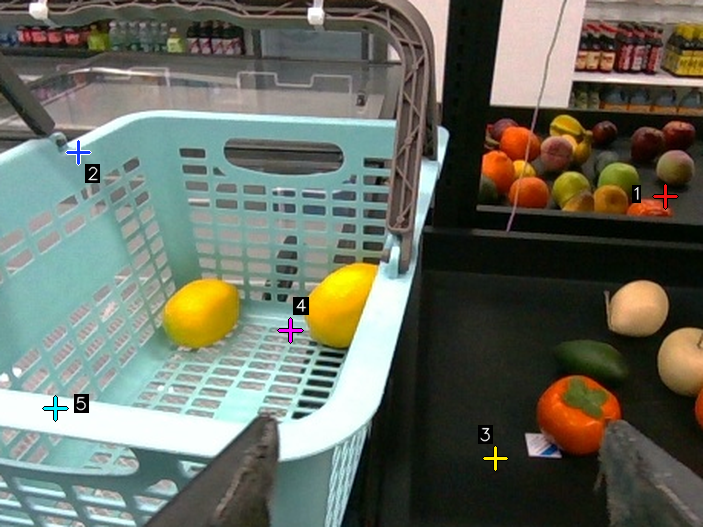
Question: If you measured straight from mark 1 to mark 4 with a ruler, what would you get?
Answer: ~1.097 m

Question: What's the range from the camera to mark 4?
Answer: ~0.572 m

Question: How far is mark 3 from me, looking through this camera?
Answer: ~0.639 m

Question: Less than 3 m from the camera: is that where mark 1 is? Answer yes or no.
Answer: Yes

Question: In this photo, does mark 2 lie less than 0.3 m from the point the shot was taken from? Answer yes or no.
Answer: No

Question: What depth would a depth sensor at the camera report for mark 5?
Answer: ~0.206 m

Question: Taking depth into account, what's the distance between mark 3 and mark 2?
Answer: ~0.492 m

